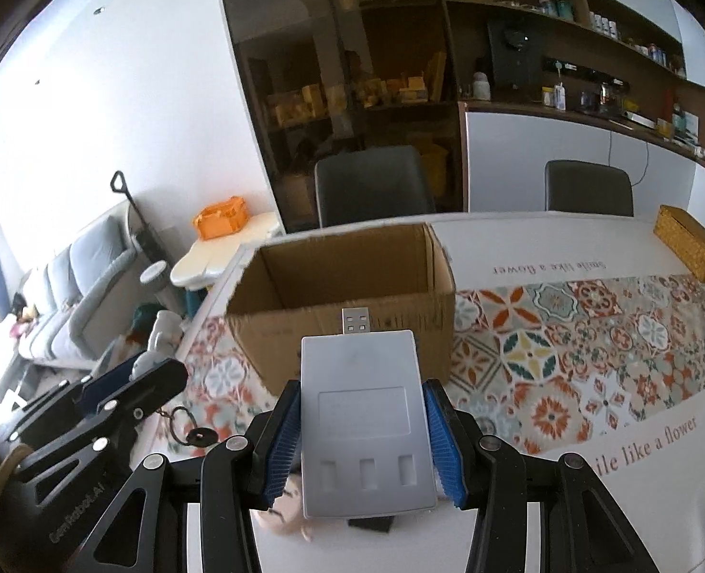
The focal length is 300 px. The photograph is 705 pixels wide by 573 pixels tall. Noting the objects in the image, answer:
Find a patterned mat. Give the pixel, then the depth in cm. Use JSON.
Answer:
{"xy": [574, 347], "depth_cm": 33.4}

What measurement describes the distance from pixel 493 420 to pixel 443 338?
0.127 metres

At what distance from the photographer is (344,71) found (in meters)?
0.974

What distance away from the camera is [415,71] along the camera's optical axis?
105.4cm

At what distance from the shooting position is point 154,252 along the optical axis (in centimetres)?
159.6

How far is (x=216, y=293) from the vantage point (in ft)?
2.039

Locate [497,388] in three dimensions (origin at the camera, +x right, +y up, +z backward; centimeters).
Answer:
(18.1, -12.5, -32.1)

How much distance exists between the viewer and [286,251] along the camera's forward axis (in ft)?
1.281

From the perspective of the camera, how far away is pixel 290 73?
1.005 m

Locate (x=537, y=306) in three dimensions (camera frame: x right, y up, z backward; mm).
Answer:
(300, -27, -413)

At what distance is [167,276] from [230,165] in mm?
724

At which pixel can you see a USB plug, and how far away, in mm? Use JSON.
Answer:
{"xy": [357, 320], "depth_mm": 138}

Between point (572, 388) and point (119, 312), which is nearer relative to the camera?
point (572, 388)

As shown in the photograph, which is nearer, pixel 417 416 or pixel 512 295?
pixel 417 416

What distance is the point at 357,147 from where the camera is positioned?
1.197 m

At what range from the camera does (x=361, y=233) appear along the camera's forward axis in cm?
37.2

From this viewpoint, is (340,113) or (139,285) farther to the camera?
(139,285)

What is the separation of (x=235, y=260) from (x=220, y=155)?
1141mm

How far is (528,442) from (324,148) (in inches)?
51.12
